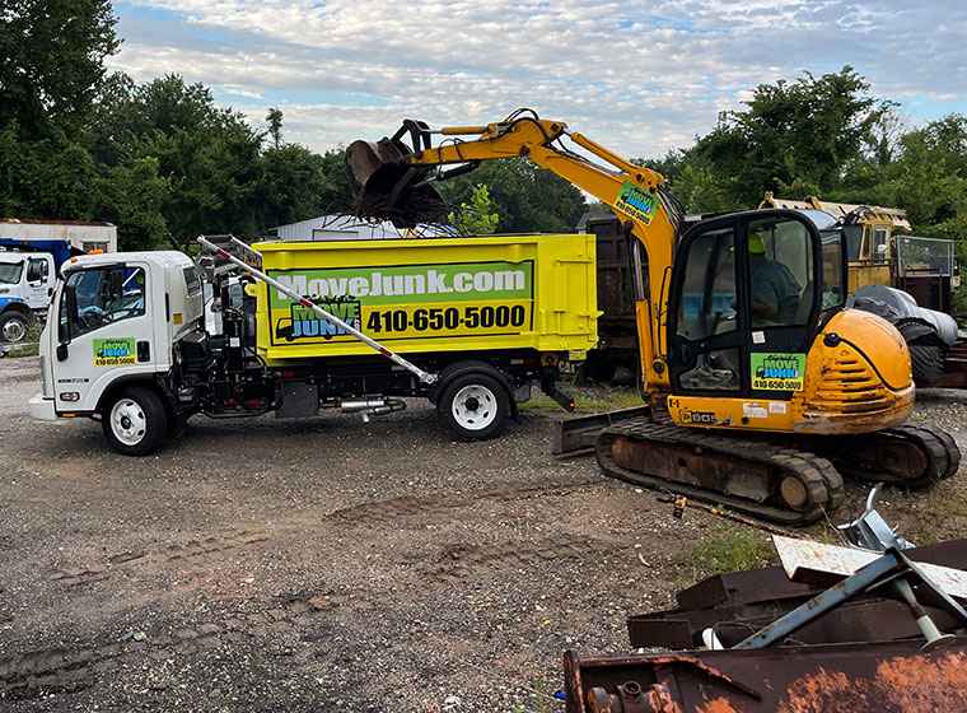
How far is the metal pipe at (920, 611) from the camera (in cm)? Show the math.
Endpoints: (893, 582), (942, 640)
Actual size ~ 22.7 cm
Size in the image = sqrt((942 - 893)**2 + (640 - 582)**2) = 76 px
Focal length ~ 870 px
Depth = focal length * actual size / size in the image = 870 * 22.7 / 76 = 259.9 cm
